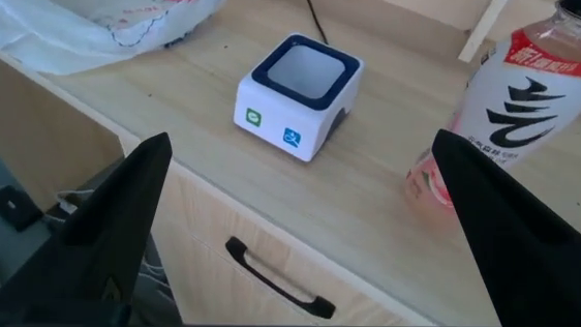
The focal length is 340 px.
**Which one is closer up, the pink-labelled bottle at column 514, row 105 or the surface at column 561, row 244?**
surface at column 561, row 244

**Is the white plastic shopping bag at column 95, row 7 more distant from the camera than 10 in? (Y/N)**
Y

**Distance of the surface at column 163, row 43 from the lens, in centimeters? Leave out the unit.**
42.2

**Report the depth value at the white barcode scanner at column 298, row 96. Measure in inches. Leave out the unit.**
12.3

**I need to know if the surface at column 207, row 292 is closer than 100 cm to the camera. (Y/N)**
Y

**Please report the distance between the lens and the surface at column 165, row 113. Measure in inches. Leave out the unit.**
14.4

